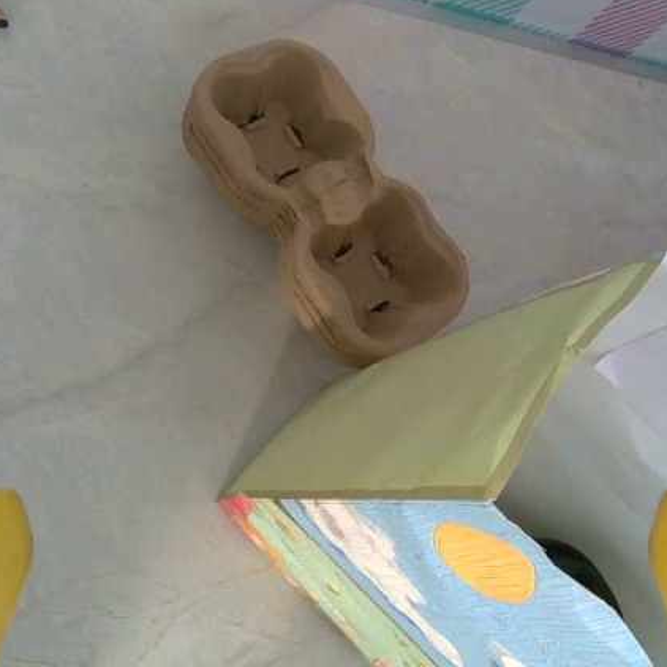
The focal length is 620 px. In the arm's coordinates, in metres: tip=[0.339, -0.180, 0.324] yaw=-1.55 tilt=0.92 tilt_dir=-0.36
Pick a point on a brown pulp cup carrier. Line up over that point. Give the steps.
Brown pulp cup carrier: pixel (275, 125)
Spot straight below the gripper: (108, 533)
Gap right in the picture ≈ 0.073 m
Gap up in the picture ≈ 0.261 m
Picture right, in the arm's axes = (cos(yaw), sin(yaw)) = (cos(-1.55), sin(-1.55)) = (0.021, -1.000)
Picture up, in the arm's axes = (-sin(yaw), cos(yaw)) = (1.000, 0.021)
Move = gap right × picture right + gap up × picture up = 0.073 × (0.021, -1.000) + 0.261 × (1.000, 0.021) = (0.263, -0.068) m
Target = tip + move = (0.339, -0.180) + (0.263, -0.068) = (0.602, -0.248) m
Length of the move = √(0.263² + (-0.068)²) = 0.272 m
Lined up already (within 0.02 m)? 0.272 ≥ 0.02, so no
